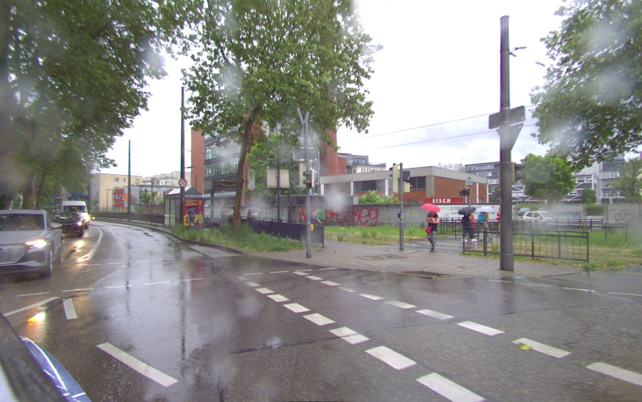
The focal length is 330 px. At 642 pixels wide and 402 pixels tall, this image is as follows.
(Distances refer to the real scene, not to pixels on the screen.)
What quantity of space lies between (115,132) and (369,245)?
14.1m

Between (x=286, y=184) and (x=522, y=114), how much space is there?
34.9 feet

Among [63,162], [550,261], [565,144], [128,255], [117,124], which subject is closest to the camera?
[550,261]

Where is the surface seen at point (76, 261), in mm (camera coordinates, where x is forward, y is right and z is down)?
(10881, -7824, 1955)

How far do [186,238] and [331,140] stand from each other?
34.5 ft

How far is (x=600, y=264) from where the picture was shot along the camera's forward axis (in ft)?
31.5

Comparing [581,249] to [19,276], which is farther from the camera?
[581,249]

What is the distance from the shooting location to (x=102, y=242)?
18078 mm

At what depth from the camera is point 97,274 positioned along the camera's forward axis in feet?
28.0

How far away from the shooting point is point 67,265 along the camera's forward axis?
1014 centimetres

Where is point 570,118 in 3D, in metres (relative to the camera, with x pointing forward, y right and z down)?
(18.61, 14.20, -4.41)

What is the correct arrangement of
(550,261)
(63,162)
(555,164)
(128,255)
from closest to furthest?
(550,261) < (128,255) < (63,162) < (555,164)

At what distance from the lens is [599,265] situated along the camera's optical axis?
9.44 meters

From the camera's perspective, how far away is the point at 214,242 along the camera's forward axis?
14.9 metres

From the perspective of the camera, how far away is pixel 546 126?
2047 cm

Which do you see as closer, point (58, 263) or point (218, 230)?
point (58, 263)

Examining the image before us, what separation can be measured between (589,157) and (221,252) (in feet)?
79.5

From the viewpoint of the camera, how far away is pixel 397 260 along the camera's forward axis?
35.5ft

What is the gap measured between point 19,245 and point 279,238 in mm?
9900

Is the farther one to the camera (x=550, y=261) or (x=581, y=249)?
(x=581, y=249)

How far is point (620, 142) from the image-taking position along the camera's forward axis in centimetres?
2030

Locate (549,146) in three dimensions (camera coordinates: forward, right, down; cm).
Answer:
(2266, 1587, -354)

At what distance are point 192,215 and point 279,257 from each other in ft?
38.8
